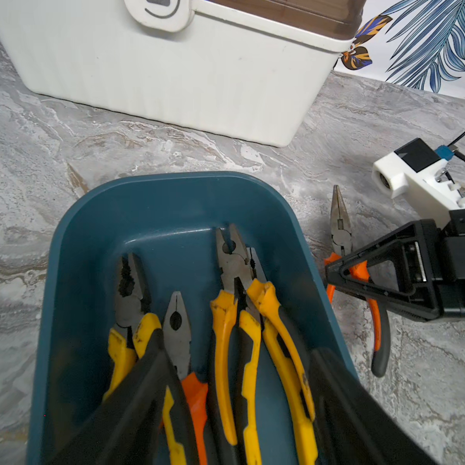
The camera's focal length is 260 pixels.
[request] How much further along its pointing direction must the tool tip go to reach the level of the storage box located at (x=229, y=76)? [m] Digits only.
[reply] 0.216
